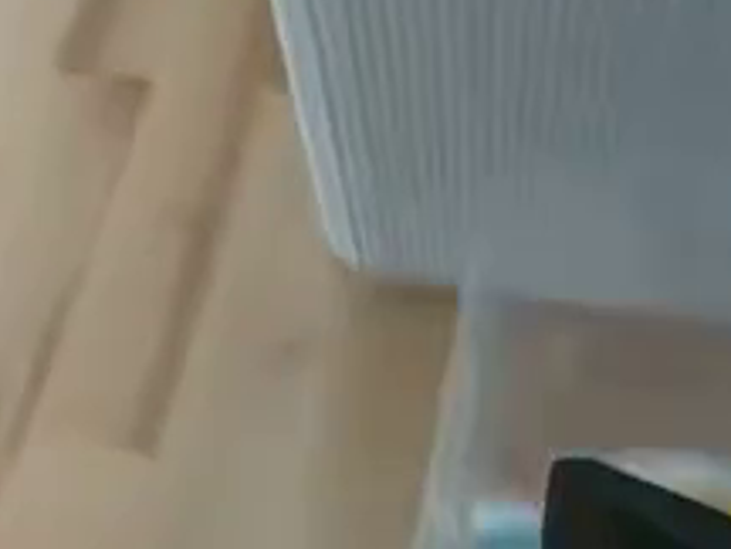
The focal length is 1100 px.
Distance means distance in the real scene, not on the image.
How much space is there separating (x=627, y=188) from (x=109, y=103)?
0.659ft

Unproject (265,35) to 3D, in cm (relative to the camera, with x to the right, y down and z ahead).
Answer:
(-4.1, -9.3, 43.3)

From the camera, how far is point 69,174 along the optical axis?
393mm

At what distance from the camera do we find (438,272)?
35.1cm

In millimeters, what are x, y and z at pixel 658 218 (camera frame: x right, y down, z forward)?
(76, -15, 317)

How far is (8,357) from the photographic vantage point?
1.136 ft

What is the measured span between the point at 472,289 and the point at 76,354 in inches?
5.04

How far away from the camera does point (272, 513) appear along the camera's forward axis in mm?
317

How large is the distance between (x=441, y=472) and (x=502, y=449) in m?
0.019

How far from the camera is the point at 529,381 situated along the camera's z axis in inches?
13.48

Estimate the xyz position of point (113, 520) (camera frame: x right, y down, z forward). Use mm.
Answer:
(-74, 72, 314)

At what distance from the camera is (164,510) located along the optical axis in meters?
0.317

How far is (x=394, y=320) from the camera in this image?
35.6 centimetres

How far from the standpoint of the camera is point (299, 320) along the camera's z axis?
14.01 inches

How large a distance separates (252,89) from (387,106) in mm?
143

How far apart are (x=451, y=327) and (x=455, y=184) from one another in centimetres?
6.0

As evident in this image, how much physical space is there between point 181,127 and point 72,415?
124mm

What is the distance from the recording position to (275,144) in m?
0.400
